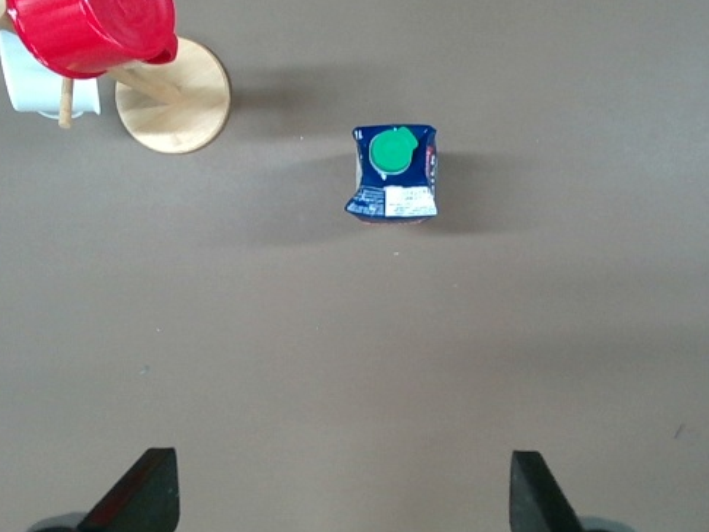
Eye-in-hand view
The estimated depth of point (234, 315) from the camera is 25.5 inches.
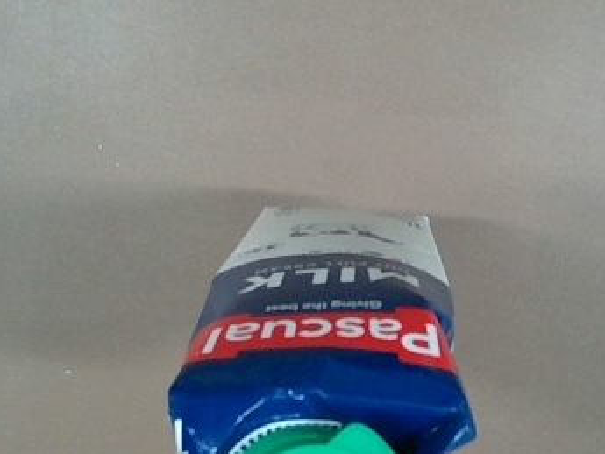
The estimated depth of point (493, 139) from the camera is 14.7 inches.
